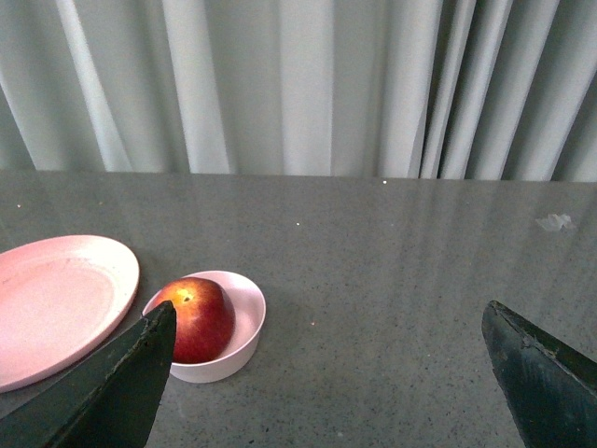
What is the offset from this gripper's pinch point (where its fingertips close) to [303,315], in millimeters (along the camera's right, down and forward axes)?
(-3, 76, 316)

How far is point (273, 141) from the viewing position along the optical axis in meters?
0.70

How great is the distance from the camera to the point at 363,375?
353 mm

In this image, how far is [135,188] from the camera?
0.68 metres

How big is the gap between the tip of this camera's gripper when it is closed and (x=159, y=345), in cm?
4.3

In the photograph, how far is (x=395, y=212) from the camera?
0.61 m

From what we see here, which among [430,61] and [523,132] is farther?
[523,132]

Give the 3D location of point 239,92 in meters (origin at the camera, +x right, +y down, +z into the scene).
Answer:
(-0.106, -0.241, 0.658)

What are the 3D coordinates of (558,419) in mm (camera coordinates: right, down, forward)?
(53, 39, 75)

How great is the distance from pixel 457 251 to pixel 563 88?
0.33 m

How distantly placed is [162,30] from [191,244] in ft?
1.18

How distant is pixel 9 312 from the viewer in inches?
16.47

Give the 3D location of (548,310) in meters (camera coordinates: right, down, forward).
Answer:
(0.288, 0.094, 0.423)

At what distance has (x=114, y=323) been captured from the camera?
1.266 feet

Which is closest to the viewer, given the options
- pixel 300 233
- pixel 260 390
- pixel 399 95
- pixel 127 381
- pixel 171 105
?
pixel 127 381

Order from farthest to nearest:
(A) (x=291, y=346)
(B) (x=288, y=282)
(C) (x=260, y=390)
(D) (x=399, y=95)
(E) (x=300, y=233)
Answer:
1. (D) (x=399, y=95)
2. (E) (x=300, y=233)
3. (B) (x=288, y=282)
4. (A) (x=291, y=346)
5. (C) (x=260, y=390)

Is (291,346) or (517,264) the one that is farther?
(517,264)

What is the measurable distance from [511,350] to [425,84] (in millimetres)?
576

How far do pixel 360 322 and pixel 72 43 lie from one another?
0.63 metres

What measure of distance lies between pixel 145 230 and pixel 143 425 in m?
0.52

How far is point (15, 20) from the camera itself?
0.61 meters

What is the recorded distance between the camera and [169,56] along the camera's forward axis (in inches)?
24.62

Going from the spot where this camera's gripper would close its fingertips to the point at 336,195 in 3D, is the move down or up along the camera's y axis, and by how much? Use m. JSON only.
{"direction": "up", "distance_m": 0.081}

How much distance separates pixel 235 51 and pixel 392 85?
0.27 m

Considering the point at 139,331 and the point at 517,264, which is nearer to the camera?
the point at 139,331

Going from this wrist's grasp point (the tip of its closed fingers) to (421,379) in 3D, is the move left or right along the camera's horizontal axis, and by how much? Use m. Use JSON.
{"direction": "right", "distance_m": 0.108}

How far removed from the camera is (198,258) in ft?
1.66
